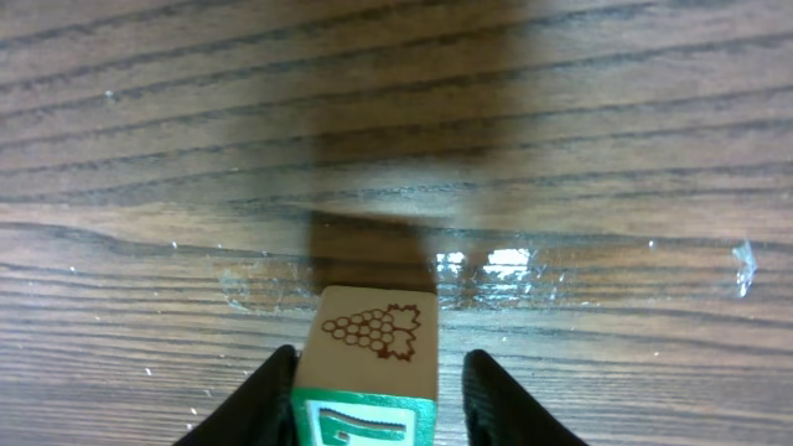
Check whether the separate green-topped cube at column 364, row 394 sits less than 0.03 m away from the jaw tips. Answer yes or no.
Yes

